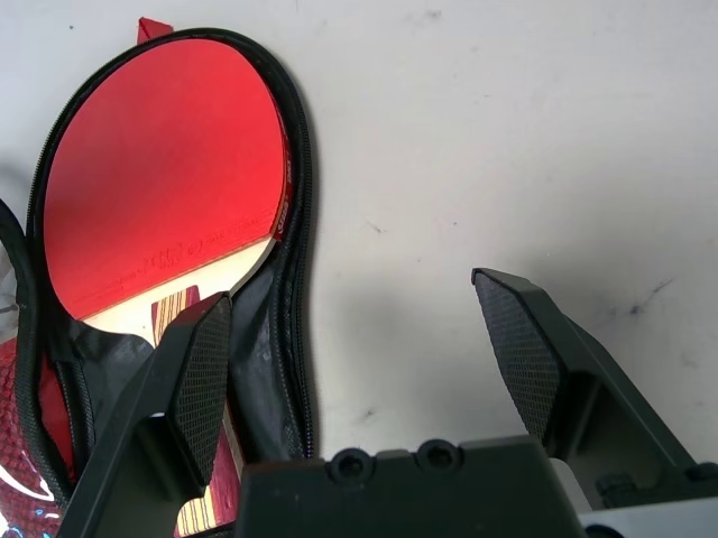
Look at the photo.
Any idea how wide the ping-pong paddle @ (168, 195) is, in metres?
~0.151 metres
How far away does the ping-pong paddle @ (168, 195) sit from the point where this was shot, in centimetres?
~22.7 centimetres
